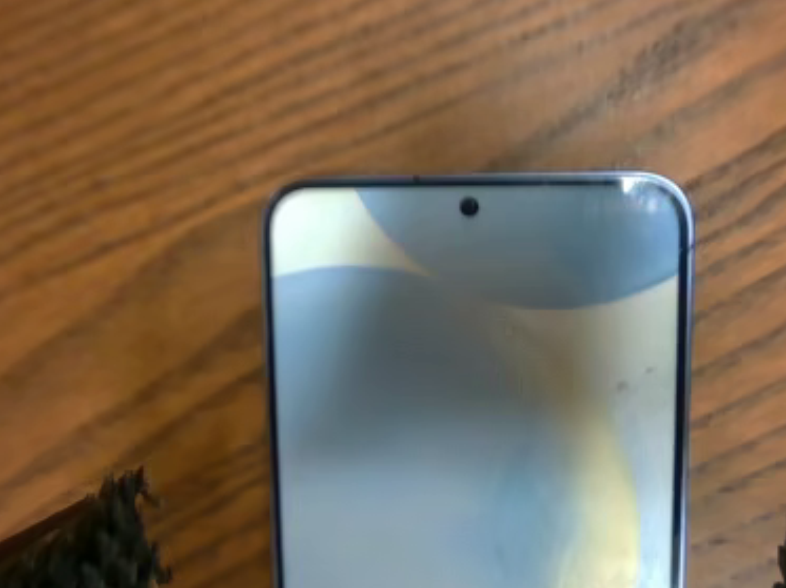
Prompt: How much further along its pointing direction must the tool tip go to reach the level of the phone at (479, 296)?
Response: The phone at (479, 296) is 0.034 metres ahead.

